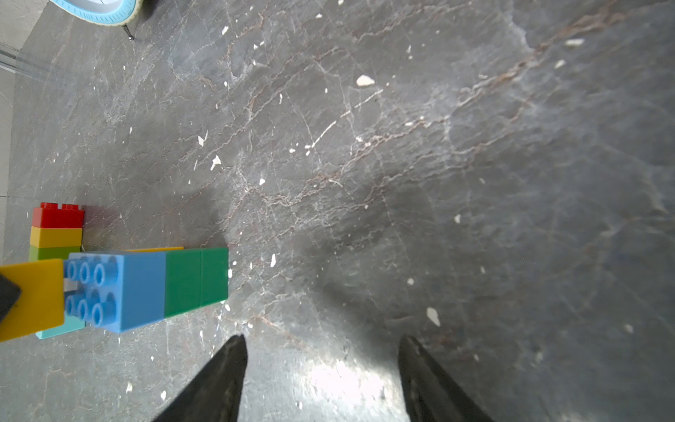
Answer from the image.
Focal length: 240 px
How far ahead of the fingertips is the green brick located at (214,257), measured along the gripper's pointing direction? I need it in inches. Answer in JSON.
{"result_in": 2.3}
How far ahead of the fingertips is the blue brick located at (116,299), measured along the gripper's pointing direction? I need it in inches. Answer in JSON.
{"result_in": 0.6}
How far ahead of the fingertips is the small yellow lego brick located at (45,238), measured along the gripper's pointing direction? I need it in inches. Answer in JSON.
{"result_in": 5.5}
